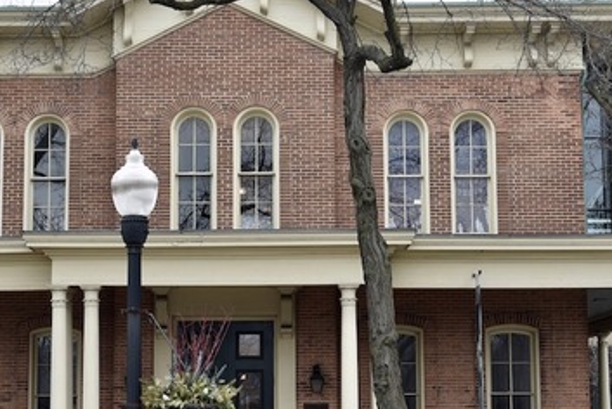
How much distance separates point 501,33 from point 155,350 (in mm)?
8212

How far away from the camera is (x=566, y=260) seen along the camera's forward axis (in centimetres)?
1832

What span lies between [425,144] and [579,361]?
4.58m

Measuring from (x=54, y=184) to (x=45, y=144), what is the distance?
0.75 metres

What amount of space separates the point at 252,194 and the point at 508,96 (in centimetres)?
486

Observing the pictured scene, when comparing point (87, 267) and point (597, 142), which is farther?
point (597, 142)

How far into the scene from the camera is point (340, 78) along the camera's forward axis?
20.7 metres

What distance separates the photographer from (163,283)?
58.2ft

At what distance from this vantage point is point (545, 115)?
20.8 m

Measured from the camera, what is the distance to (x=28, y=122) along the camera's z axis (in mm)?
20717

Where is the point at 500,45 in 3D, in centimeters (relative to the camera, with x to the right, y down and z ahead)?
(341, -278, 2093)

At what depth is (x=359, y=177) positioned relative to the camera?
13.9m

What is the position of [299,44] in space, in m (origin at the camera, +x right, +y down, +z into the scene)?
(-0.13, -2.74, 20.19)

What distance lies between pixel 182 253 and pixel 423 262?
379 centimetres

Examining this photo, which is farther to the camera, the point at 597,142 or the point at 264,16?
the point at 597,142

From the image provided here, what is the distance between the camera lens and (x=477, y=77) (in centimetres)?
2089

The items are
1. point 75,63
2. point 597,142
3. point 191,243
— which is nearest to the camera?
point 191,243

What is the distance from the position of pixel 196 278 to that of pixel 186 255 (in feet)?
1.25

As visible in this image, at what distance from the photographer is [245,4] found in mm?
20183

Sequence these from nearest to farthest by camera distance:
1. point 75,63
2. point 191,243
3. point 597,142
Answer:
1. point 191,243
2. point 75,63
3. point 597,142

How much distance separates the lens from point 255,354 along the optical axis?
19744mm

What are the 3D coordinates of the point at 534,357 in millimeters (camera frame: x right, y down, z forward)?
(3953, 2659, 20269)
